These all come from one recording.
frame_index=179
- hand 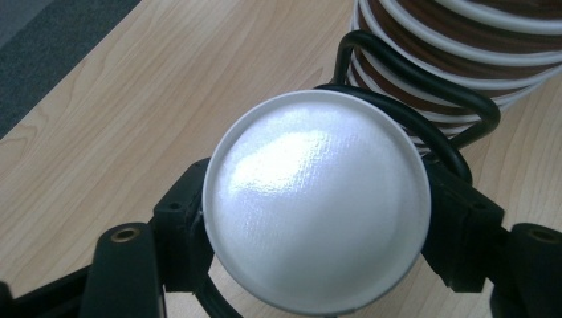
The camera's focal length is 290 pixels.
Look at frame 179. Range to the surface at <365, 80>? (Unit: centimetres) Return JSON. {"result_cm": 13.6}
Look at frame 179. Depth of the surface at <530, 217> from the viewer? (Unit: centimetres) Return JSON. {"result_cm": 20.7}
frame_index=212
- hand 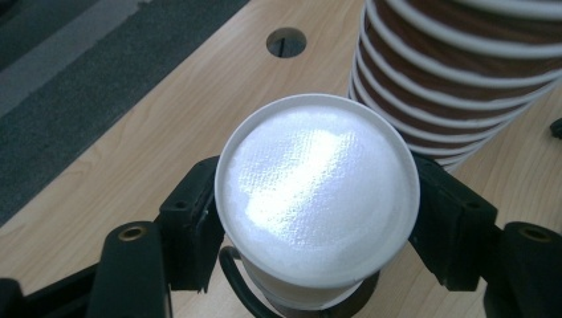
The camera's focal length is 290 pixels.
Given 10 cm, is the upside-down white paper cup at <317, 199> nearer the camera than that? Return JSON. {"result": true}
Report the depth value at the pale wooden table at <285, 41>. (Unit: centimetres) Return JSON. {"result_cm": 35.3}
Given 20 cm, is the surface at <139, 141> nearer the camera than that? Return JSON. {"result": false}
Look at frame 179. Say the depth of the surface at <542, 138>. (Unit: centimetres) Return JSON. {"result_cm": 22.2}
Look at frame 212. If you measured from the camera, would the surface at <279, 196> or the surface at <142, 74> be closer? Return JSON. {"result": "surface at <279, 196>"}
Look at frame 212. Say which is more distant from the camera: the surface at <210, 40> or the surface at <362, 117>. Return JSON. {"result": "surface at <210, 40>"}
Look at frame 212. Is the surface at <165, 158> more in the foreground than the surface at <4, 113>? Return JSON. {"result": true}
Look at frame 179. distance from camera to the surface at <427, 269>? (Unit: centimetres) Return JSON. {"result_cm": 20.2}
